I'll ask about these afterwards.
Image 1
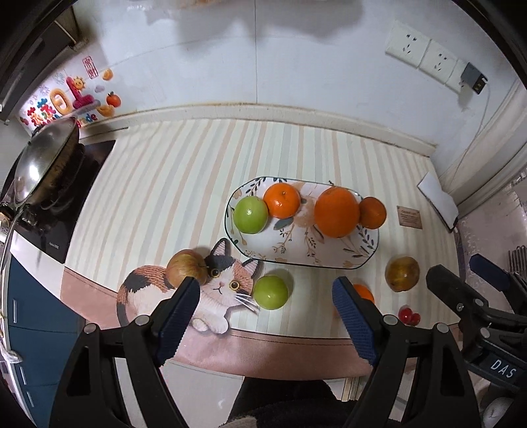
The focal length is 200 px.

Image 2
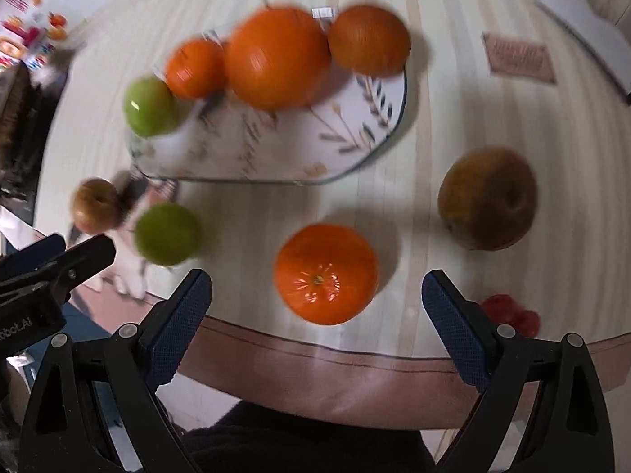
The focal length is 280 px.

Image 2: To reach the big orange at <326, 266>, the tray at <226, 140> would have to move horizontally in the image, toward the right.
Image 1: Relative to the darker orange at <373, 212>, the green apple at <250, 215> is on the left in the image.
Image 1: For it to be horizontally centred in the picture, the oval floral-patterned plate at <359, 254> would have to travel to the left.
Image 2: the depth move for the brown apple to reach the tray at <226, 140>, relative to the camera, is farther
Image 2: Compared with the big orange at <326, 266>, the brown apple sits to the right in the photo.
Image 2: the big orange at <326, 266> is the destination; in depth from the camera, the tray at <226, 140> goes closer
